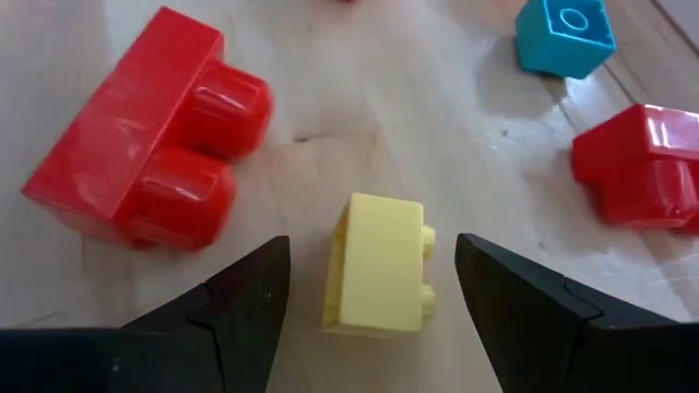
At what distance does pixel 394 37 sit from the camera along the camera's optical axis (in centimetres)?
16.3

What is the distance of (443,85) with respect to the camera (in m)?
0.156

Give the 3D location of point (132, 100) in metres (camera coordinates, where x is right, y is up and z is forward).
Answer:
(-0.055, 0.024, 0.090)

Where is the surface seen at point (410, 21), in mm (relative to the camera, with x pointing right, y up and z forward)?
(30, 82, 169)

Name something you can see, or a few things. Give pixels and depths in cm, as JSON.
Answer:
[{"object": "large red block", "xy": [144, 147], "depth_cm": 8.7}, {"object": "small yellow block", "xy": [378, 263], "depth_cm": 8.5}, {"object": "teal block", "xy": [565, 34], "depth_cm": 15.4}]

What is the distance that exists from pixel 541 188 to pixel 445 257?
54mm

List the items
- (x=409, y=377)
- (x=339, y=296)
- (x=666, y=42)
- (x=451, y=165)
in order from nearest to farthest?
(x=339, y=296) < (x=409, y=377) < (x=451, y=165) < (x=666, y=42)

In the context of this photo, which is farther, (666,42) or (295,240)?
(666,42)

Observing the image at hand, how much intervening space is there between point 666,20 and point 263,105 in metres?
0.248

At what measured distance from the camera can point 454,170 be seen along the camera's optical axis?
0.453 ft

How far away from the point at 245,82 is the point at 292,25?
0.061 meters

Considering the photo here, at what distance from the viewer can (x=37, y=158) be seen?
4.37 inches

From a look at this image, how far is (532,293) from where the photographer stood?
7.1cm

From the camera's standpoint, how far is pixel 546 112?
160 mm

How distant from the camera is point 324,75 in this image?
0.146 metres

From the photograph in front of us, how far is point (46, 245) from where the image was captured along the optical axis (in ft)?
0.333

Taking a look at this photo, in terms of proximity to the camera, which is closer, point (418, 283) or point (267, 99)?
point (418, 283)

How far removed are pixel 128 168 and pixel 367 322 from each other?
6.6 centimetres
